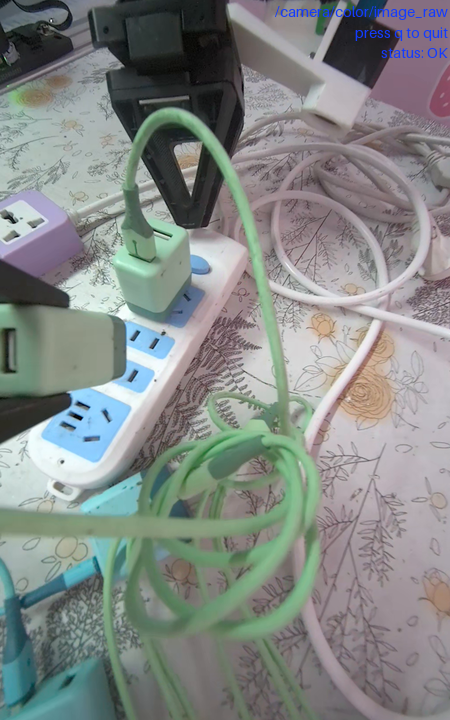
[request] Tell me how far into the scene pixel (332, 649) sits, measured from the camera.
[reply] It's roughly 0.158 meters from the lens.
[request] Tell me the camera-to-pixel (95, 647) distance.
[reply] Looks like 0.151 meters.
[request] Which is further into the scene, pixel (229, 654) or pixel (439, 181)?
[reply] That's pixel (439, 181).
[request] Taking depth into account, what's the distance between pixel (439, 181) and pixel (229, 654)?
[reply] Best guess: 0.413 meters.
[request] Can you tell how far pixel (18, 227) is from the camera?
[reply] Pixel (18, 227) sits about 0.213 meters away.
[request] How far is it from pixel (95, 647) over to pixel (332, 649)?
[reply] roughly 0.112 meters
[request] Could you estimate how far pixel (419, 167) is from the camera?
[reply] I'd estimate 0.320 meters.
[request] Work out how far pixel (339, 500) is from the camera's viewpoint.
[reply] I'd estimate 0.185 meters.
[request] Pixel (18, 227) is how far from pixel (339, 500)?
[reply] About 0.278 meters, straight-line.
